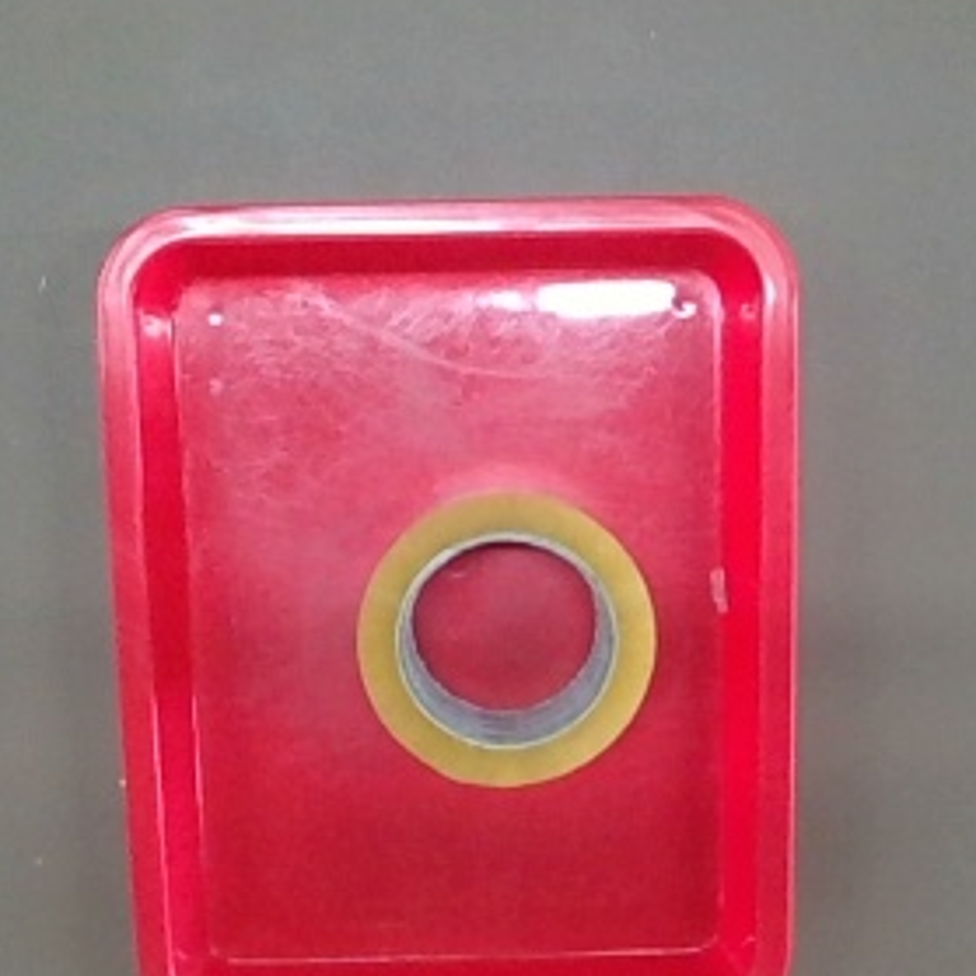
Prompt: Ignoring the half of the frame that the part of the plain red tray @ (x=323, y=372) is in, which half remains to look at, right or left?
Response: right

Prompt: If the ratio of the length of the tape to the length of the plain red tray @ (x=323, y=372) were reported as greater than 1, would that be an error?
Response: yes

Prompt: Held up at the same distance, which would hide a larger area of the wall behind it, the plain red tray @ (x=323, y=372) or the tape?
Response: the plain red tray

Prompt: In a vertically flipped version of this photo, is the plain red tray @ (x=323, y=372) on the right or left?
Response: left

